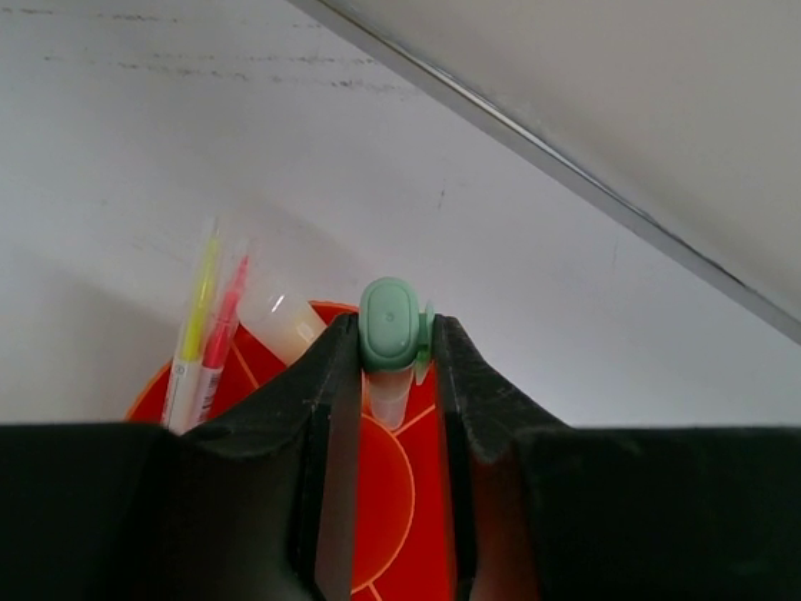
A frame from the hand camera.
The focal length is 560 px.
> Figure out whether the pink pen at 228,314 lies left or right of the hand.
Left
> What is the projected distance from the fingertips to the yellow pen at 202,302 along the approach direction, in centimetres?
Approximately 3.0 cm
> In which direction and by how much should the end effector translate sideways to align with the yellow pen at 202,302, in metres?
0.071 m to the left
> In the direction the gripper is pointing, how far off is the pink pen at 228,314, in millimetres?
Approximately 29 mm
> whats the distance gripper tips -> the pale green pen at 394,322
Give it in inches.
Approximately 0.7 in
